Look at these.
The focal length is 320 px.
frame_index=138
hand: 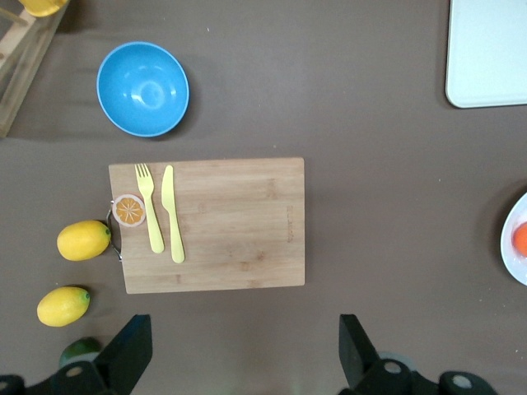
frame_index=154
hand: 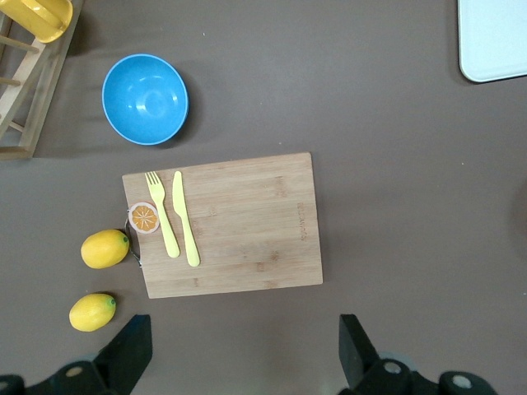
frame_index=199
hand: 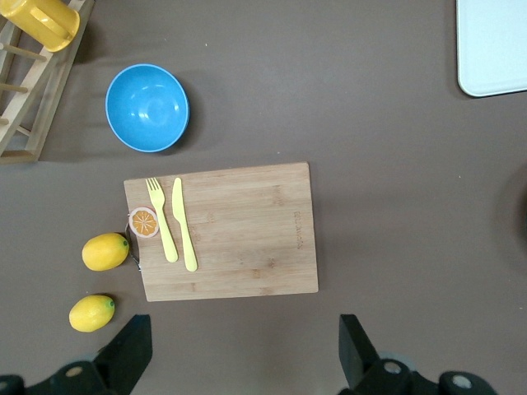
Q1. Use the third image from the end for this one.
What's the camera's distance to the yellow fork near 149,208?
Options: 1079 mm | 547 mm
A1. 547 mm

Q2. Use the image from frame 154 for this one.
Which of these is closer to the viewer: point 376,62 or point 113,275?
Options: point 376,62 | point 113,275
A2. point 376,62

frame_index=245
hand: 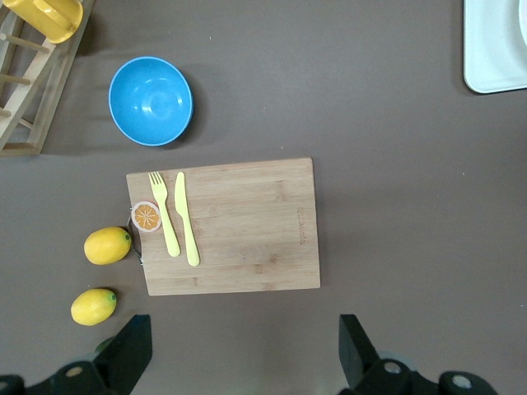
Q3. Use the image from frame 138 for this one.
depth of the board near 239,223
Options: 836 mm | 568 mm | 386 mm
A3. 568 mm

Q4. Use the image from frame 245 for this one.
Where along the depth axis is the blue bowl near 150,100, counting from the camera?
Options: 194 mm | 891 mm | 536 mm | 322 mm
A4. 536 mm

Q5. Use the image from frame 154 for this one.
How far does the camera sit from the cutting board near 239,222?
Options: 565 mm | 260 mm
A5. 565 mm

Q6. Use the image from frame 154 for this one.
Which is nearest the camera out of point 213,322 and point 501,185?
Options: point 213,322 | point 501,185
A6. point 501,185

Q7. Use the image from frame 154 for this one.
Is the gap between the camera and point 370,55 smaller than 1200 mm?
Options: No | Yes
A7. Yes

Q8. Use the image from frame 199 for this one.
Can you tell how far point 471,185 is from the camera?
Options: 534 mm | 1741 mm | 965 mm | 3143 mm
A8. 534 mm

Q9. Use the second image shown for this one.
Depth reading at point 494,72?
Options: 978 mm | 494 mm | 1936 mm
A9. 494 mm

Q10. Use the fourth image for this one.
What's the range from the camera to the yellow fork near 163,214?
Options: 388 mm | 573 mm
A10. 573 mm

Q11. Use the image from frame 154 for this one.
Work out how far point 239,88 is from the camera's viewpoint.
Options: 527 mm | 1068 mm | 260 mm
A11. 527 mm

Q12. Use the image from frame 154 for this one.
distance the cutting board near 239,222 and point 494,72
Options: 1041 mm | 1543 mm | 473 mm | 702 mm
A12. 473 mm

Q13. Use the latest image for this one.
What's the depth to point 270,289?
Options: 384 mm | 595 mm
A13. 595 mm

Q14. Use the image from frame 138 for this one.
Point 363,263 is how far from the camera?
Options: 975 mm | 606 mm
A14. 606 mm

